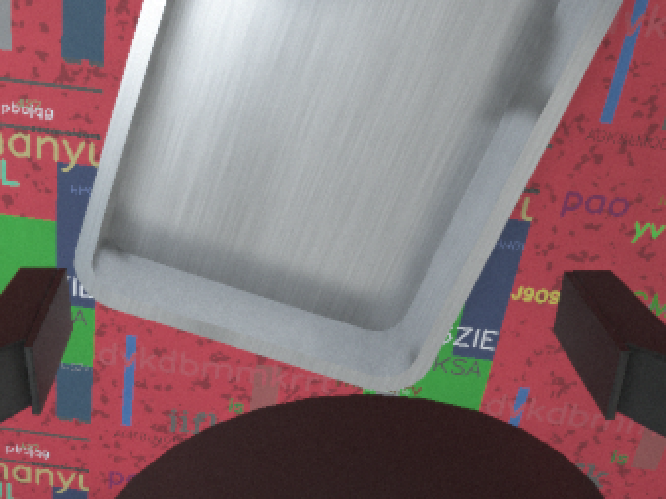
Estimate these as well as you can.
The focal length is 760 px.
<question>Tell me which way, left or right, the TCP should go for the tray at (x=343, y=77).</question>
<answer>Looks like right.</answer>
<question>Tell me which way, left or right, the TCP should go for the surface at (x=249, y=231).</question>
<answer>Looks like left.</answer>
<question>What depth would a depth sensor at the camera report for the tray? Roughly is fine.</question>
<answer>12 inches.</answer>
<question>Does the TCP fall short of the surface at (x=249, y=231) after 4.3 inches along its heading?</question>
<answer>yes</answer>
